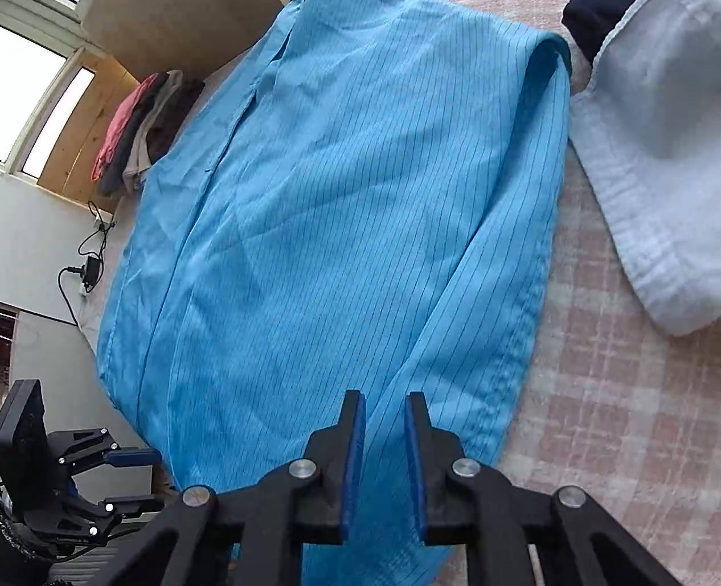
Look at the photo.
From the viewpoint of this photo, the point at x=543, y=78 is 14.6 centimeters away.
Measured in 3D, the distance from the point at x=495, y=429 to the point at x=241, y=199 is 26.7 centimeters.
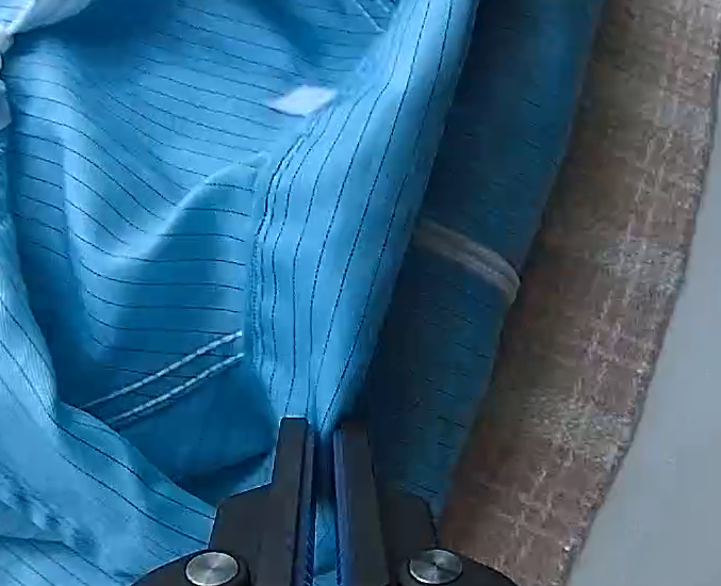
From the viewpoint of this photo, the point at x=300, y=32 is 17.7 centimeters away.
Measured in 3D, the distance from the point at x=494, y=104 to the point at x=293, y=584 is 13.4 centimeters.
